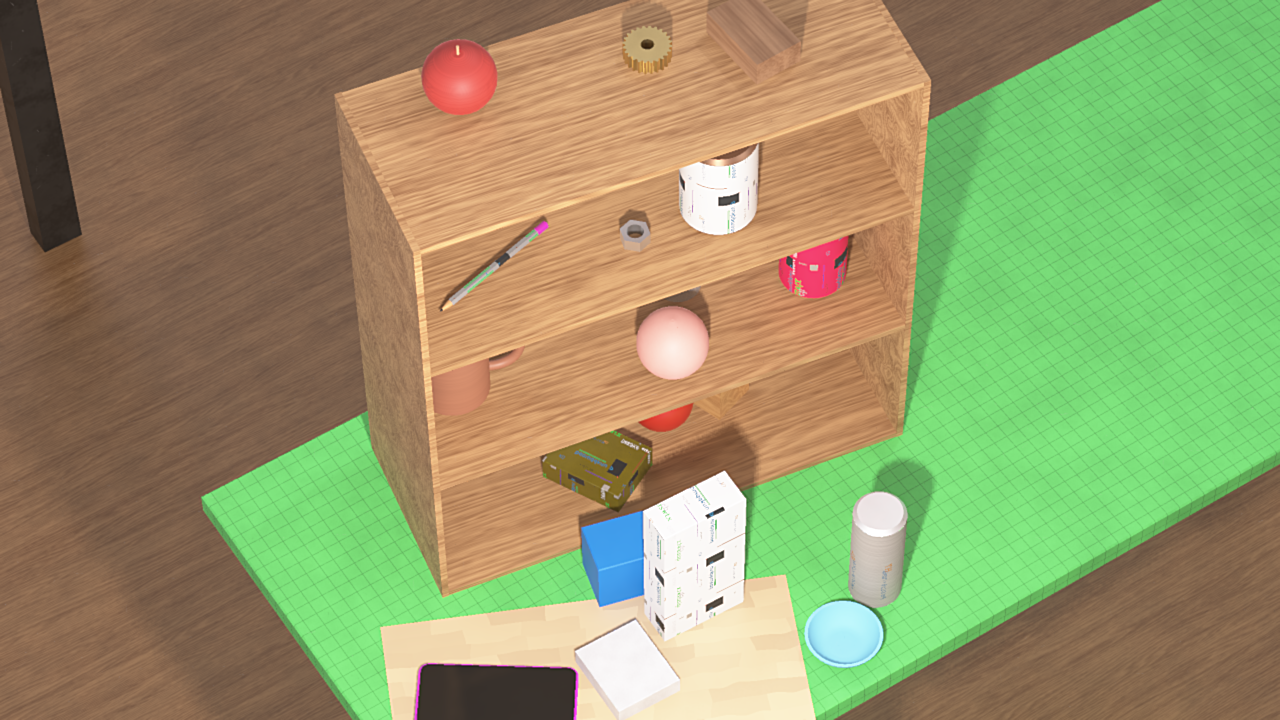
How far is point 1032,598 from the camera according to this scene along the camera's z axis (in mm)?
3894

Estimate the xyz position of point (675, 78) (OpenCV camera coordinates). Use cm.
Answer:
(3.2, -25.7, 356.2)

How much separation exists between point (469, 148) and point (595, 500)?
0.553m

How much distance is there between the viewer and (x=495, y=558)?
3903 millimetres

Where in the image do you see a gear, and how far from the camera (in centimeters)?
(647, 50), 356.2 centimeters

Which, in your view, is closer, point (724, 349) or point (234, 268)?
point (724, 349)

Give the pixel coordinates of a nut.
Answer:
(634, 229)

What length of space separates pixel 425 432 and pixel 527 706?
1.015ft

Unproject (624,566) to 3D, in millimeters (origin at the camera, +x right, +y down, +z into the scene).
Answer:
(-15, 203, 3829)

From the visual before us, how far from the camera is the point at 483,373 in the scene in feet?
12.341

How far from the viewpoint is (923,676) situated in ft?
16.046

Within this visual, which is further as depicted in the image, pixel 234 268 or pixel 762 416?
pixel 234 268

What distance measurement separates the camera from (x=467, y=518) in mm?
3933

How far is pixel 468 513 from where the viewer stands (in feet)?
12.915

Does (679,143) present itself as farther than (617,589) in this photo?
No

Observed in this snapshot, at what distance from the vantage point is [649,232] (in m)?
3.669

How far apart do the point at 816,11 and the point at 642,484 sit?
0.590 metres

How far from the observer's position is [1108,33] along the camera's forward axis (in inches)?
170.38

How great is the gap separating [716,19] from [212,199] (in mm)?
1913
